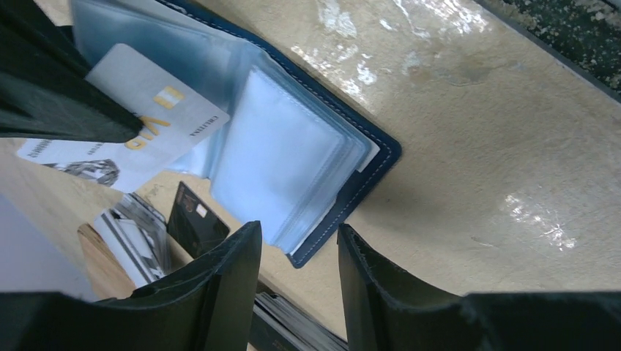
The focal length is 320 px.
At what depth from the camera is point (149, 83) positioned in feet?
0.424

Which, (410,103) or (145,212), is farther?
(145,212)

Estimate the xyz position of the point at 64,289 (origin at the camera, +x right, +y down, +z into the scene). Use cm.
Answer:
(-47.5, 21.0, 58.8)

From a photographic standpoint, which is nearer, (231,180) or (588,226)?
(588,226)

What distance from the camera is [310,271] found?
0.669ft

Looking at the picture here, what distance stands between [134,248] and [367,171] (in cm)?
24.9

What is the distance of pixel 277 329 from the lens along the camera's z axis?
0.707ft

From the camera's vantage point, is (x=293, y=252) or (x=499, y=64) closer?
(x=499, y=64)

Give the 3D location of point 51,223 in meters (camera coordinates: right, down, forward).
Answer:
(-0.450, 0.077, 0.530)

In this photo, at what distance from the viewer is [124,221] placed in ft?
0.903

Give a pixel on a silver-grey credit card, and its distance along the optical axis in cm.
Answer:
(146,124), 14.2 cm

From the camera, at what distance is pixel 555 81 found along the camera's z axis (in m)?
0.093

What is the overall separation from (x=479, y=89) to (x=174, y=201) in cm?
23.1

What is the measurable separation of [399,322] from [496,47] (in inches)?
3.60

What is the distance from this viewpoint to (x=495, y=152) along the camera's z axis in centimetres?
11.1

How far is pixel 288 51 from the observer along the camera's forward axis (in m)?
0.135

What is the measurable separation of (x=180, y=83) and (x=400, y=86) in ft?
0.298

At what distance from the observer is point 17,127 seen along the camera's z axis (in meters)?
0.121
